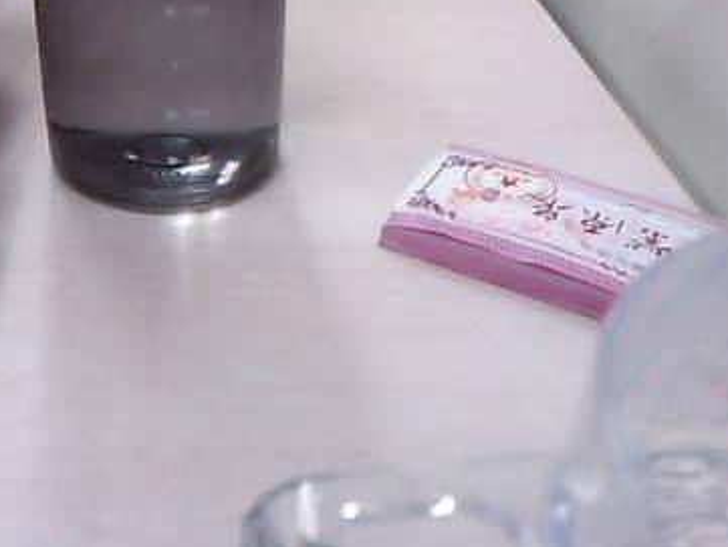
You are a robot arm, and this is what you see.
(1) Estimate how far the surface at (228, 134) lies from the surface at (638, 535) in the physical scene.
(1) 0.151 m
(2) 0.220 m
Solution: 1
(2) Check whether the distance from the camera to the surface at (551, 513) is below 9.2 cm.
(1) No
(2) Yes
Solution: 1
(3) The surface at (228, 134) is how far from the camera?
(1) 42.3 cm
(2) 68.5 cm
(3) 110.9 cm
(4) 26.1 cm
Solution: 4
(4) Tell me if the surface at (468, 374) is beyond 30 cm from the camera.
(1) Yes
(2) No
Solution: 2
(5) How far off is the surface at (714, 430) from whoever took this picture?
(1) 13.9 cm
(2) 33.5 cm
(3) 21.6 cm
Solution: 3
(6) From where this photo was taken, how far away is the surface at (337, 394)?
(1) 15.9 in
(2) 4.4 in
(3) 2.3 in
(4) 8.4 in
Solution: 4
